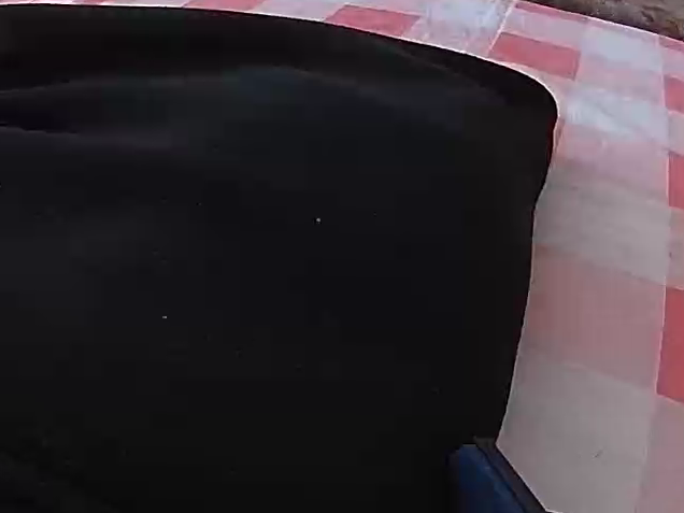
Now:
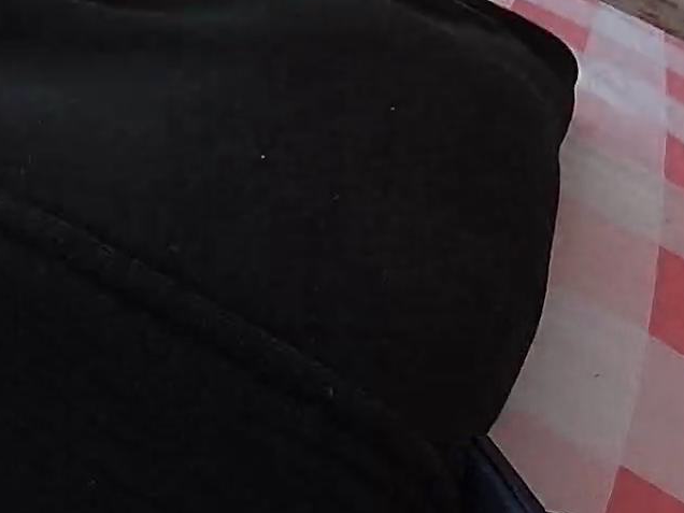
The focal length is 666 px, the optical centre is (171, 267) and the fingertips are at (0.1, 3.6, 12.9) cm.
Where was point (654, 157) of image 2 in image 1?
[655, 183]
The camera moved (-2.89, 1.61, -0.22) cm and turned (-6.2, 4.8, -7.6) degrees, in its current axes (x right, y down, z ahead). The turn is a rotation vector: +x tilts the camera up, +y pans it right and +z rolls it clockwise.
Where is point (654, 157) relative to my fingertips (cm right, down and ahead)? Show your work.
Match in image 1: (655, 183)
Lens distortion: too large to triangulate
Depth by eye ≈ 24.8 cm
Right of the camera ≈ 22.6 cm
Down from the camera ≈ -5.1 cm
From the fingertips = (right, down, depth) - fingertips = (22.6, -5.1, 24.8) - (0.1, 3.6, 12.9) = (22.5, -8.7, 11.9) cm
Would the fingertips close on that exact spot? no
